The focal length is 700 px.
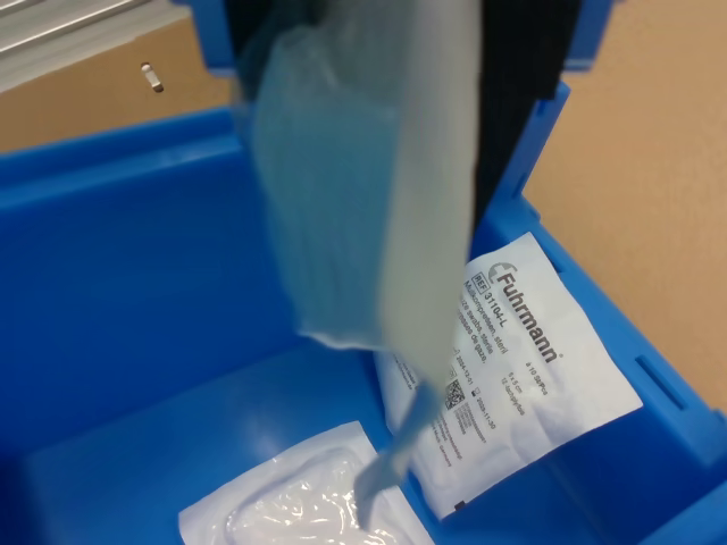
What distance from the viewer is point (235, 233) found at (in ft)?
0.704

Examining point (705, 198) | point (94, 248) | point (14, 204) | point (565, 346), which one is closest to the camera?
point (14, 204)

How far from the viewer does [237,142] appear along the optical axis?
0.614ft

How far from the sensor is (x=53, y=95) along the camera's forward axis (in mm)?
402

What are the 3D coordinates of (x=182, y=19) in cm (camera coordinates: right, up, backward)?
(-11.3, 15.4, -43.4)

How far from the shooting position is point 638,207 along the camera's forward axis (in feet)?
1.122

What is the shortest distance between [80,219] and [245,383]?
0.415ft

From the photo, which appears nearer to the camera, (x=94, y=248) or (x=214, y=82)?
(x=94, y=248)

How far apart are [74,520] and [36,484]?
0.022m

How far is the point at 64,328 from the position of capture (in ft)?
0.704

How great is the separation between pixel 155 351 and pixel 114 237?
0.069 m

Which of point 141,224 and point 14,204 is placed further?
point 141,224

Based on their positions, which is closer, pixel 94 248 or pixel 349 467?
pixel 94 248

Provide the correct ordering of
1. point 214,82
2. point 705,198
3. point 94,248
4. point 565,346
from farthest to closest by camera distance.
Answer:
1. point 214,82
2. point 705,198
3. point 565,346
4. point 94,248

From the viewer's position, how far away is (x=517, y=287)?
24.9 centimetres

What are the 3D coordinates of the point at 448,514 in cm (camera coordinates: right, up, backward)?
(2.8, -8.5, -24.7)

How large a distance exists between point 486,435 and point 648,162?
0.190 meters

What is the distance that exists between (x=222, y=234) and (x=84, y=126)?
0.219 meters

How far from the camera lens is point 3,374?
22.0cm

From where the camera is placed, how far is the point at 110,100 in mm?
399

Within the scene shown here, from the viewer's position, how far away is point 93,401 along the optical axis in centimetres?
25.9

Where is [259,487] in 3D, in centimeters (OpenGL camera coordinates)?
(-4.0, -8.1, -26.3)

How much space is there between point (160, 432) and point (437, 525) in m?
0.113
